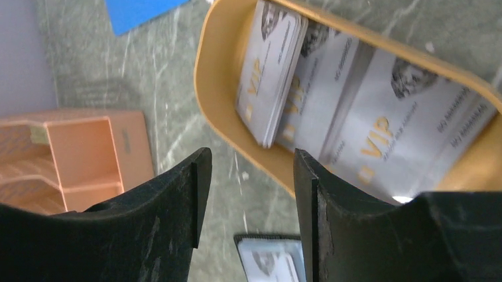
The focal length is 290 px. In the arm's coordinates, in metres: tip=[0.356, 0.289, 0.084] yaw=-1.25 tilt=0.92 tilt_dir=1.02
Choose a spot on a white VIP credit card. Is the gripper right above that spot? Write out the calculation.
White VIP credit card: at (409, 107)
Spot straight below the gripper: (306, 136)
Error right in the picture ≈ 0.058 m
Error up in the picture ≈ 0.024 m
Picture right, in the arm's axes = (cos(yaw), sin(yaw)) = (cos(-1.25), sin(-1.25)) = (0.315, -0.949)
Picture up, in the arm's axes = (-sin(yaw), cos(yaw)) = (0.949, 0.315)
Move = error right × picture right + error up × picture up = 0.058 × (0.315, -0.949) + 0.024 × (0.949, 0.315) = (0.041, -0.047) m
Goal = tip + move = (0.356, 0.289) + (0.041, -0.047) = (0.397, 0.242) m
Length of the move = √(0.041² + (-0.047)²) = 0.062 m
Lined up (within 0.02 m)? 0.062 ≥ 0.02, so no
